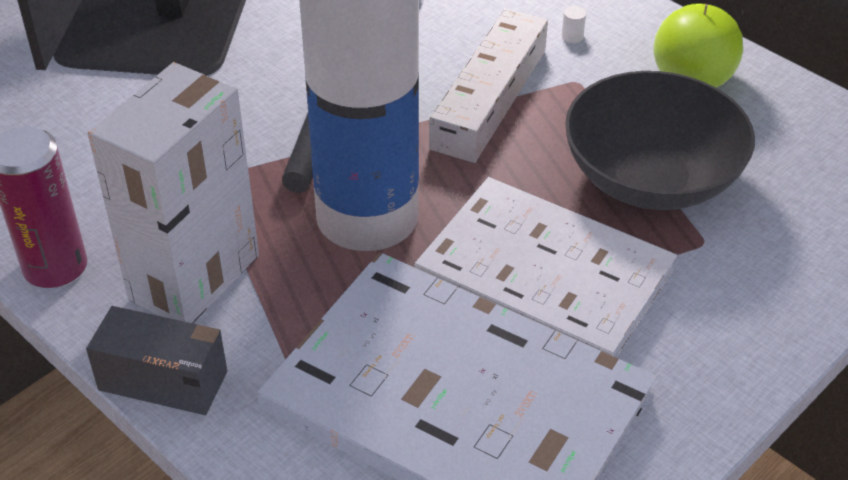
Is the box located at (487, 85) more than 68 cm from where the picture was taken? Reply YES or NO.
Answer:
YES
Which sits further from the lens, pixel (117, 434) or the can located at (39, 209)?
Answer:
Pixel (117, 434)
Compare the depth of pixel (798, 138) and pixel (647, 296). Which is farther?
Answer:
Pixel (798, 138)
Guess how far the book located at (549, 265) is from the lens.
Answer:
102.8 cm
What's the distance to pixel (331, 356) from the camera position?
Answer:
95.9 cm
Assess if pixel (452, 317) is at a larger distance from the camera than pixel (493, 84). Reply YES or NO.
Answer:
NO
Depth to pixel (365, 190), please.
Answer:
101.2 cm
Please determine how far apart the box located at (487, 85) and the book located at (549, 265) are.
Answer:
21.0 cm
